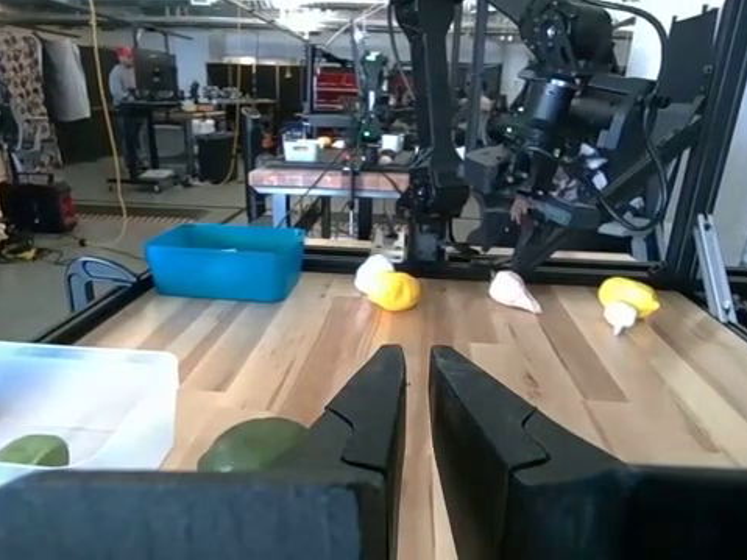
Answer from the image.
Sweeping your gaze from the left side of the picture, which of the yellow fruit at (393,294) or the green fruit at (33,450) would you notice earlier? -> the green fruit
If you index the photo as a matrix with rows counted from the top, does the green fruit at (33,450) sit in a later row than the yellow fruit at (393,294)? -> yes
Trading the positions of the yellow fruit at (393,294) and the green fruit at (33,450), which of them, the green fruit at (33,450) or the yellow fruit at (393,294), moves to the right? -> the green fruit
